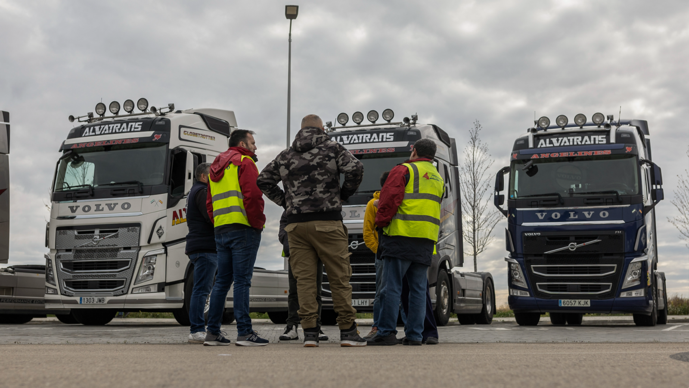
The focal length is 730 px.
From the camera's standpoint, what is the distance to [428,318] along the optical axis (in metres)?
6.98

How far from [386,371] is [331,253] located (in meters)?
2.41

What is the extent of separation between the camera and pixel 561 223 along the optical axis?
1193 centimetres

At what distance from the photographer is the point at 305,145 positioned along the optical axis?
6.33 metres

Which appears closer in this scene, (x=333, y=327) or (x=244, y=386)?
(x=244, y=386)

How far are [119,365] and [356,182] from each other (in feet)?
8.72

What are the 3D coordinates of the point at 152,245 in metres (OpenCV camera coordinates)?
(-2.97, 0.80, 11.21)

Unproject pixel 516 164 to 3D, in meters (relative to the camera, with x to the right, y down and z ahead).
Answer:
(2.94, -0.50, 12.41)

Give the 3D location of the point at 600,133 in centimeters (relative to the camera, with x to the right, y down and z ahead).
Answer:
(436, -102, 1238)

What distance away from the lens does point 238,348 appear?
239 inches

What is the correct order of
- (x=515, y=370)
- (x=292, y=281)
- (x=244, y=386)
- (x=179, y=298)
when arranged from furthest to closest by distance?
1. (x=179, y=298)
2. (x=292, y=281)
3. (x=515, y=370)
4. (x=244, y=386)

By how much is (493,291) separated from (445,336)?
761 centimetres

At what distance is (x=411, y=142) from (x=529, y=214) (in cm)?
245

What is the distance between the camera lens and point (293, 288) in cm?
809

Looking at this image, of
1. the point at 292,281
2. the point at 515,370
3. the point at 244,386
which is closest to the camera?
the point at 244,386

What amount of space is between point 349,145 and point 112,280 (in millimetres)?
4300

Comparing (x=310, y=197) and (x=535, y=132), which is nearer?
(x=310, y=197)

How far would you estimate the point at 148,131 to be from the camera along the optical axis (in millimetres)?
11539

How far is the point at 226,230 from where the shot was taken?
6574 millimetres

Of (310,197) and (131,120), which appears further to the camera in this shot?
(131,120)

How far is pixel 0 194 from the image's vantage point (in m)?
12.3

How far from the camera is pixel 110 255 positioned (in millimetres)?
11367

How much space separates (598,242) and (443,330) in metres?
3.31
